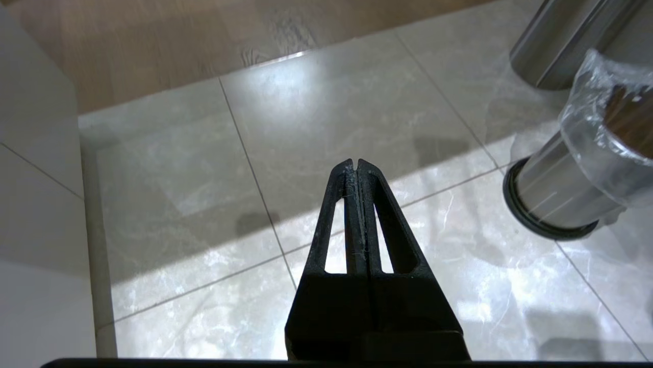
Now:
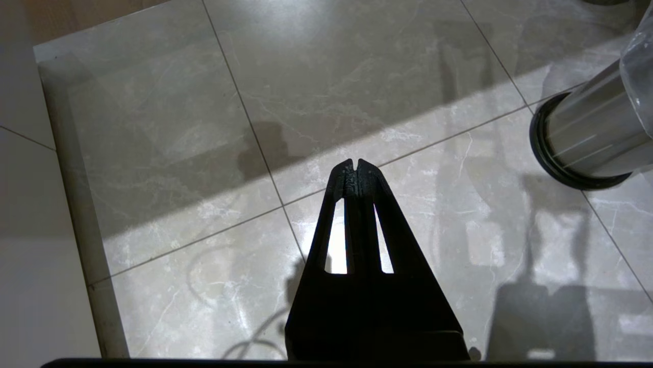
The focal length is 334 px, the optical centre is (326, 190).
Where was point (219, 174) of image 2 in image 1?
[225, 225]
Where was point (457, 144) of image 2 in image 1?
[440, 200]
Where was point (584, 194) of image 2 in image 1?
[558, 244]
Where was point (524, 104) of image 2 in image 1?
[496, 167]
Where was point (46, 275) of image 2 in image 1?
[63, 307]
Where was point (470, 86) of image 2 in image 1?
[447, 152]
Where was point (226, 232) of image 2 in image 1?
[229, 279]
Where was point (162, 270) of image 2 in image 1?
[166, 315]
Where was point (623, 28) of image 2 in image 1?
hidden
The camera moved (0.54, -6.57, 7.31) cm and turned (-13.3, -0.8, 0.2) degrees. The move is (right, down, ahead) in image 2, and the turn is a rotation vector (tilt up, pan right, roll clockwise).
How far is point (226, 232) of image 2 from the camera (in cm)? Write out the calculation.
Match in image 1: (229, 279)
Lens distortion: small
Corrected for the turn = (229, 279) rotated by (13.3, 0.8, -0.2) degrees = (237, 200)
Parallax in y = 200 - 232 = -32 px
Pixels from centre = 200 - 190 = 10 px
Depth = (focal length * move down - pixels from centre * move ahead) / parallax = (334 * (-6.57) - 10 * 7.31) / (-32) = (-2194.38 - 73.1) / (-32) = -2267.48 / (-32) = 70.9 cm
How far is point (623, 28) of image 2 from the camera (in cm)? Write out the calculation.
Match in image 1: hidden, so can't triangulate
Estimated depth: about 83.3 cm
